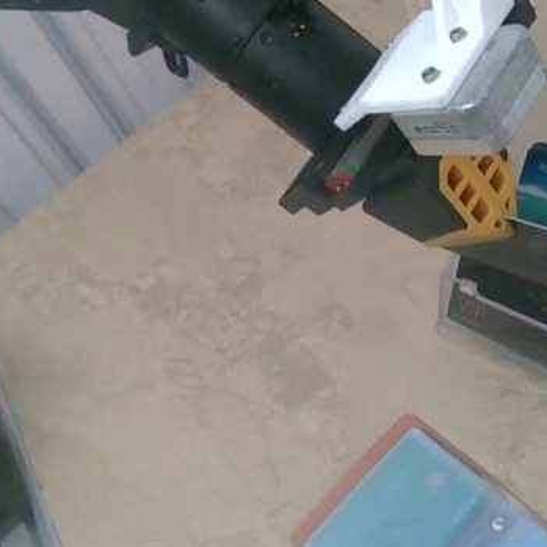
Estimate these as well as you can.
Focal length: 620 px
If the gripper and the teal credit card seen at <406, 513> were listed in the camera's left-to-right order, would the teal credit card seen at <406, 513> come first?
no
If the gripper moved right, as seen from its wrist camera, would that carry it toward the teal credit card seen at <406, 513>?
yes
